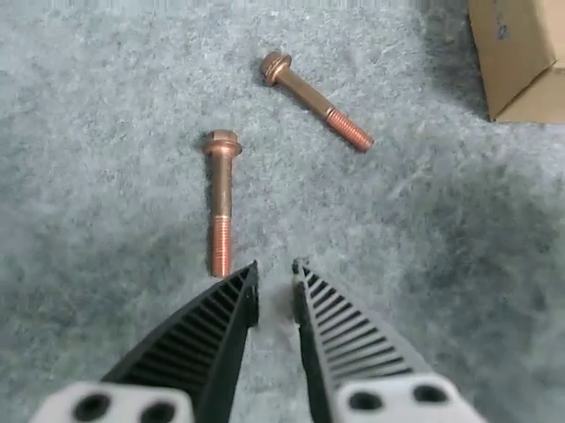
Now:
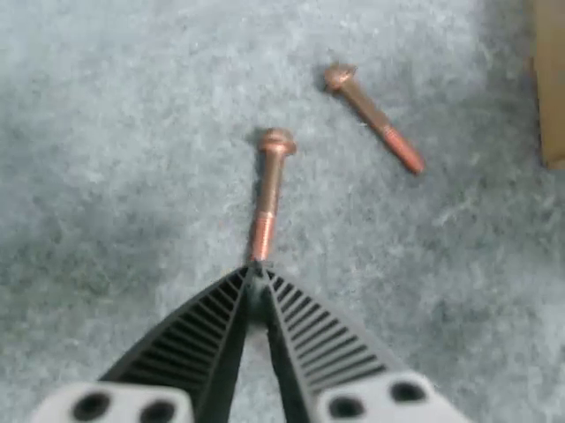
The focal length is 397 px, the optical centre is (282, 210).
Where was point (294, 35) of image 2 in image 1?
[226, 34]
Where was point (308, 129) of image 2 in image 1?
[253, 125]
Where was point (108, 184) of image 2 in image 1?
[63, 214]
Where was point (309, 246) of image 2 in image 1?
[268, 241]
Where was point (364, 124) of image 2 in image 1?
[307, 111]
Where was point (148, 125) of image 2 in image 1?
[94, 148]
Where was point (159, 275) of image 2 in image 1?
[124, 296]
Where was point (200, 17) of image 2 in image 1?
[131, 31]
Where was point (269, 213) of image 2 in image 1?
[224, 215]
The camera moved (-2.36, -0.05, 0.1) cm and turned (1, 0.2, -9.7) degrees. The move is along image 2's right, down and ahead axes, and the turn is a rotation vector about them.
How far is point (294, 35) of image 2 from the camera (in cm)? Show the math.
Same point in image 1: (226, 34)
Lens distortion: small
Corrected for the turn = (226, 34) rotated by (-1, -0.2, 9.7) degrees = (255, 35)
Parallax in x = 255 - 294 = -39 px
Pixels from centre = 255 - 282 = -27 px
Depth = (focal length * move right - pixels from centre * move ahead) / parallax = (397 * (-2.36) - (-27) * 0.1) / (-39) = (-936.92 - (-2.7)) / (-39) = -934.22 / (-39) = 24.0 cm
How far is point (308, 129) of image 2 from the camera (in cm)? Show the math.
Same point in image 1: (253, 125)
Lens distortion: small
Corrected for the turn = (253, 125) rotated by (-1, -0.2, 9.7) degrees = (266, 128)
Parallax in x = 266 - 308 = -42 px
Pixels from centre = 266 - 282 = -16 px
Depth = (focal length * move right - pixels from centre * move ahead) / parallax = (397 * (-2.36) - (-16) * 0.1) / (-42) = (-936.92 - (-1.6)) / (-42) = -935.32 / (-42) = 22.3 cm
